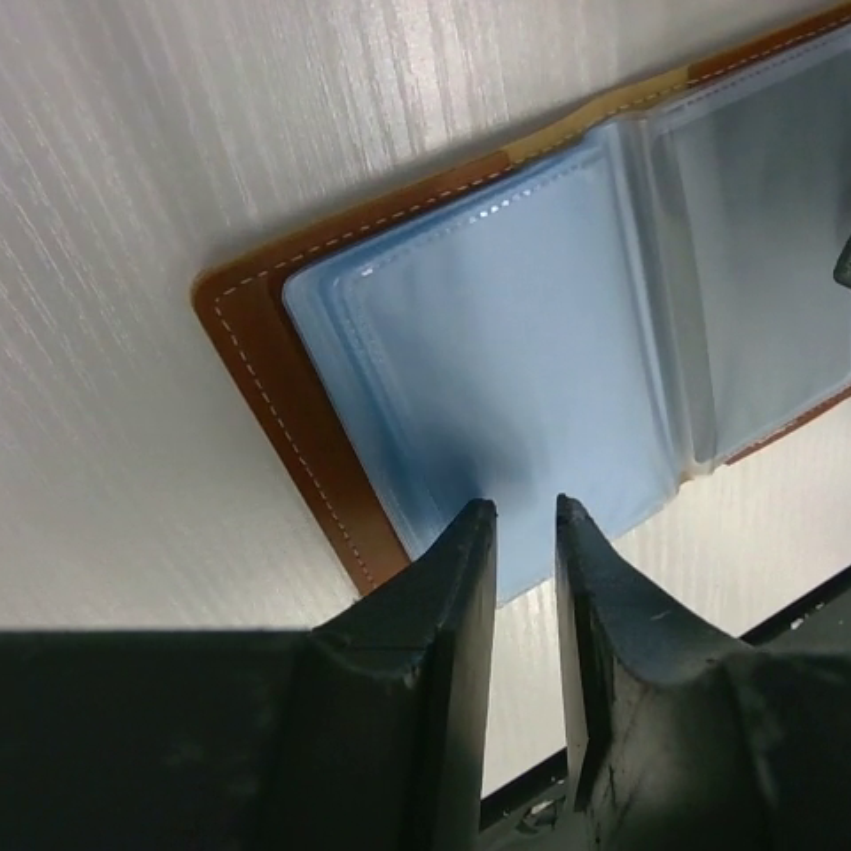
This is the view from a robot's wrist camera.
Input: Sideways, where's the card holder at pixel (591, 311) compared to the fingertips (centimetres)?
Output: right 1.3
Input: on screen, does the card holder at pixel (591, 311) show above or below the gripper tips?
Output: above
